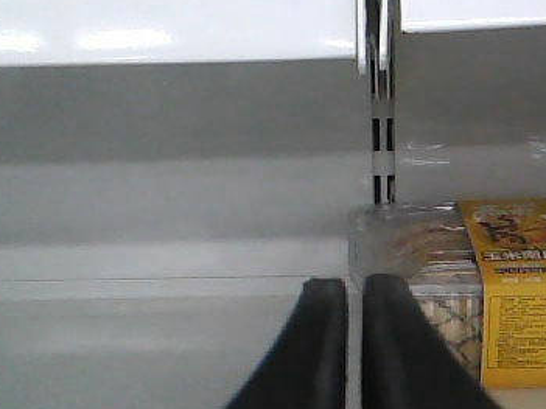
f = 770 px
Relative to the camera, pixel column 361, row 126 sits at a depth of 62 cm.
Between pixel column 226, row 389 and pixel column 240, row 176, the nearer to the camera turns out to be pixel column 226, row 389.
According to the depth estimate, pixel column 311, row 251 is 67 cm from the camera.
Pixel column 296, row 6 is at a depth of 26 cm.
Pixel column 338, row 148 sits 63 cm from the camera.
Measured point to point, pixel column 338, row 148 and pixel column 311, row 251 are 10 cm apart.
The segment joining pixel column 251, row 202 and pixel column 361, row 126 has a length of 12 cm.
